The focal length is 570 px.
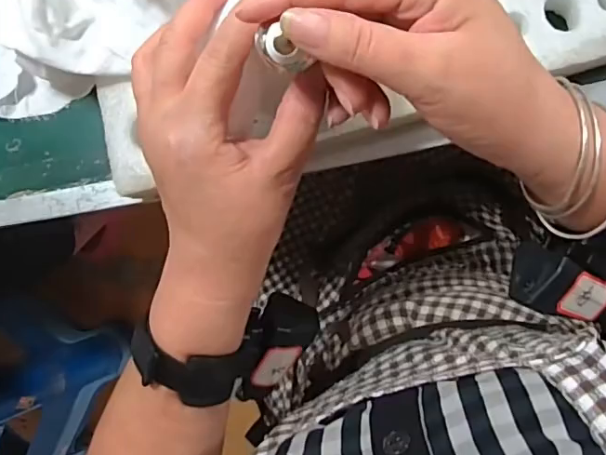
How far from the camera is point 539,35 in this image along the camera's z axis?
0.317 meters

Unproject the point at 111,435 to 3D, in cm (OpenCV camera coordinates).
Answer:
(-11.1, 12.8, 31.4)

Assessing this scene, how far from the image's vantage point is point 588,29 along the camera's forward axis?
0.313 meters

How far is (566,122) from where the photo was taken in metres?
0.208

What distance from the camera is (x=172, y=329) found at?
28.9 cm

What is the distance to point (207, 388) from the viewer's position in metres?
0.303

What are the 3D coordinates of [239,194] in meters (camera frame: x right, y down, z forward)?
(-0.028, -0.014, 0.248)

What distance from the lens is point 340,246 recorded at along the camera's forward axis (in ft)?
2.056

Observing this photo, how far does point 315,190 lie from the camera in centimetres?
68.3

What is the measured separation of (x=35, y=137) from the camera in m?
0.410

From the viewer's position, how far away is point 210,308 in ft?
0.919

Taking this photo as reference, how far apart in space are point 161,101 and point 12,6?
0.173 meters

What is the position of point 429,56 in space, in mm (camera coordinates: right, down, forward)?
(45, -59, 190)
